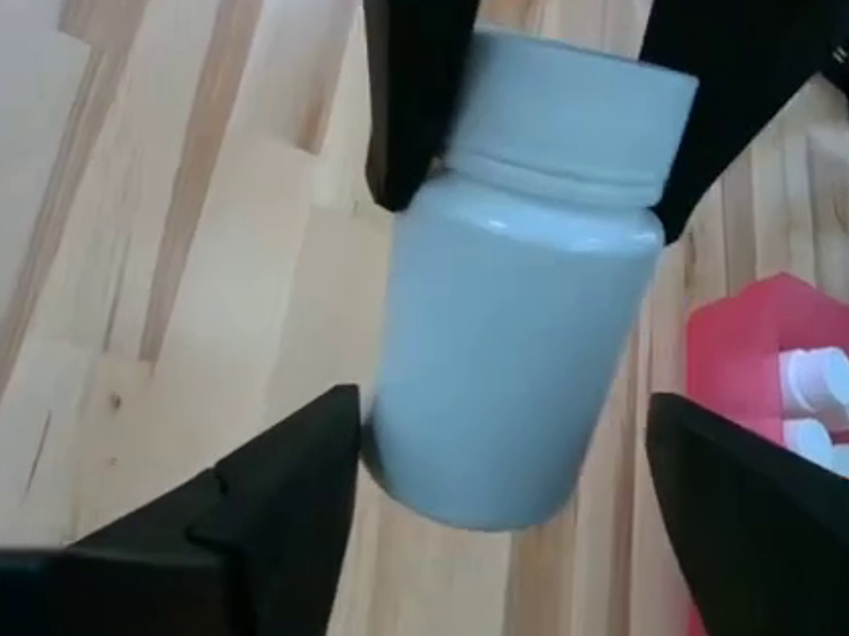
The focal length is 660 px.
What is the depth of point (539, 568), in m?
0.33
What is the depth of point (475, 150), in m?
0.08
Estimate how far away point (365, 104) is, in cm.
32.9
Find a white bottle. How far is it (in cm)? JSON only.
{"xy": [525, 231], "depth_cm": 8.2}
